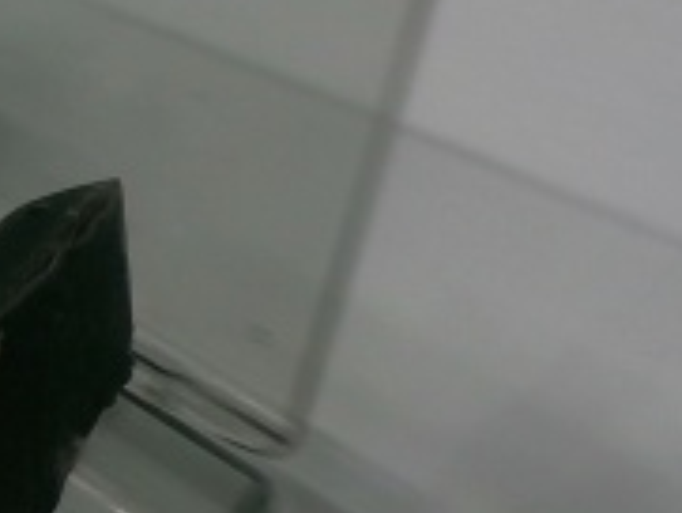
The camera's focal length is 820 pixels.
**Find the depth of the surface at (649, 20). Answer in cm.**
31.2 cm, roughly.

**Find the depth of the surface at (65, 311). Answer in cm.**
8.0 cm, roughly.

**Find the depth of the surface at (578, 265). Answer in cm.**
23.9 cm, roughly.

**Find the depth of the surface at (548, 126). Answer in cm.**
27.7 cm, roughly.

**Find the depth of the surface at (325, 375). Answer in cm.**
22.1 cm, roughly.

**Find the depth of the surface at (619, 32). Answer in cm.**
30.8 cm, roughly.

